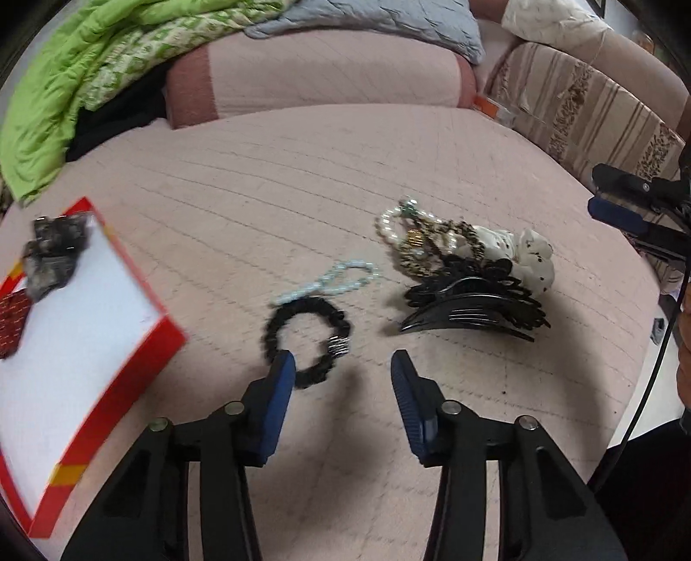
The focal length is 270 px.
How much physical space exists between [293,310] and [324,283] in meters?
0.030

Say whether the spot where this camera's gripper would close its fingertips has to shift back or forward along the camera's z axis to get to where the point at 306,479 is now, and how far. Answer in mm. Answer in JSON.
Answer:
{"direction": "back", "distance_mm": 24}

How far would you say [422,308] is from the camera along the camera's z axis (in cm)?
15.8

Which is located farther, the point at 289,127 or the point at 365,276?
the point at 289,127

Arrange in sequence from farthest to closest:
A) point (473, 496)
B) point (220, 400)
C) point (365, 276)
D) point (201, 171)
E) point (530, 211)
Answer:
point (530, 211), point (201, 171), point (365, 276), point (220, 400), point (473, 496)

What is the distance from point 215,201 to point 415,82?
1.880ft

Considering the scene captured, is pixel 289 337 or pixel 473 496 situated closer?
pixel 473 496

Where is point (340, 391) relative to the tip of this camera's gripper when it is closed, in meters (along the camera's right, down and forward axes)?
(-0.001, 0.022, 0.008)

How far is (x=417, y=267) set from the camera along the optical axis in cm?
19.6

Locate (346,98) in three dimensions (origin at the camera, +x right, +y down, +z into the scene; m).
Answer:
(0.005, -0.413, 0.466)

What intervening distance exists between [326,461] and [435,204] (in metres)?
0.250

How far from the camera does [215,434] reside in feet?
0.204

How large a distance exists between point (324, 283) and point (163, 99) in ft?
1.826

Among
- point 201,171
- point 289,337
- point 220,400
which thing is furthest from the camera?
point 201,171

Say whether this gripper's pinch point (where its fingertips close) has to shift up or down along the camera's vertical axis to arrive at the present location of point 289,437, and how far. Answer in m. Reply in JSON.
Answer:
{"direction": "down", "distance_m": 0.042}

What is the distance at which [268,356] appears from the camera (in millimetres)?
146

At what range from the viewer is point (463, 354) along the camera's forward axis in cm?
15.7

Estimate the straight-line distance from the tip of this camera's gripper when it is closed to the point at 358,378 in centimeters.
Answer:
2.3

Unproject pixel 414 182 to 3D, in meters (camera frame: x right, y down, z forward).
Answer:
(0.080, -0.121, 0.276)

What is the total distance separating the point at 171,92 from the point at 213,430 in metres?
0.585

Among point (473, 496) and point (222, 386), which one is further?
point (222, 386)

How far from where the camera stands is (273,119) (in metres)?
0.363

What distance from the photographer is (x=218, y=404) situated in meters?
0.126

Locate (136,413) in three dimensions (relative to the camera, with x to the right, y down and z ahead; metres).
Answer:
(-0.124, 0.075, 0.109)

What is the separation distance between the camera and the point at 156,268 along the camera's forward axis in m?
0.173

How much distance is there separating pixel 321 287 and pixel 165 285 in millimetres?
119

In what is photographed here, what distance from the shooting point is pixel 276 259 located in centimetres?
19.0
